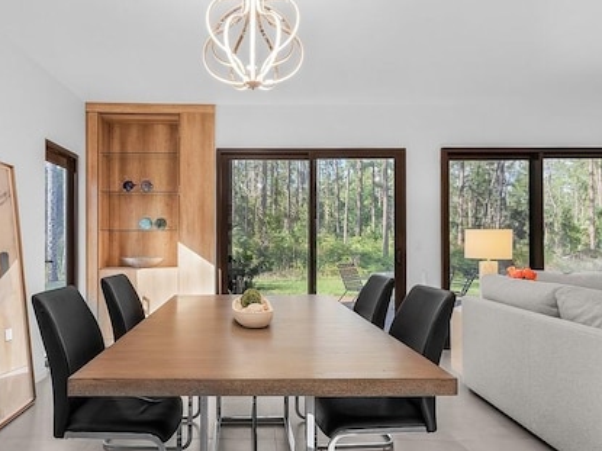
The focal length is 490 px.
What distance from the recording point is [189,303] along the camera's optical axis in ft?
9.12

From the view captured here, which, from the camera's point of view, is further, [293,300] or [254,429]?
[293,300]

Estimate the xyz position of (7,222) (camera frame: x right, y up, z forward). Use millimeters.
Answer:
(-1932, 22, 3061)

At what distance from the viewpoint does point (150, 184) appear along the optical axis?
16.7 feet

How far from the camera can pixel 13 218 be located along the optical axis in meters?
3.14

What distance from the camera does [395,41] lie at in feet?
11.9

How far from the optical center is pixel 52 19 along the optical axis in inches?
118

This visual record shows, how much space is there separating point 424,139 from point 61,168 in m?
3.66

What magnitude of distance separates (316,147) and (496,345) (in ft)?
9.06

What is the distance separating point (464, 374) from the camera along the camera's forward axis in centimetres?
385

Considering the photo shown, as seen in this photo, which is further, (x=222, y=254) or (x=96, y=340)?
(x=222, y=254)

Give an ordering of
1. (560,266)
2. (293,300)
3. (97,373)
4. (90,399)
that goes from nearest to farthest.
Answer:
(97,373) → (90,399) → (293,300) → (560,266)

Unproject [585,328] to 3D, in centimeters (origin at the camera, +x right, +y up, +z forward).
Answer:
(132, -49, 247)

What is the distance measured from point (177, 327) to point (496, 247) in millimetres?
3639

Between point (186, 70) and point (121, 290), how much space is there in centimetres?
220

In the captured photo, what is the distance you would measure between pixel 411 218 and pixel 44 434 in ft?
13.1

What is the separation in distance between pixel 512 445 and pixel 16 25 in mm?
3897

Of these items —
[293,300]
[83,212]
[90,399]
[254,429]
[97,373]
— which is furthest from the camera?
[83,212]

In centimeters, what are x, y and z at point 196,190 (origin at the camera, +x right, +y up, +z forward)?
(-108, 36, 501)

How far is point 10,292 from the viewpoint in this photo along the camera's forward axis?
119 inches

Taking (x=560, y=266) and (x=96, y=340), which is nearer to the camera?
(x=96, y=340)

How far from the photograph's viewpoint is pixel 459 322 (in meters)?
4.20

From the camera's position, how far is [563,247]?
560 centimetres
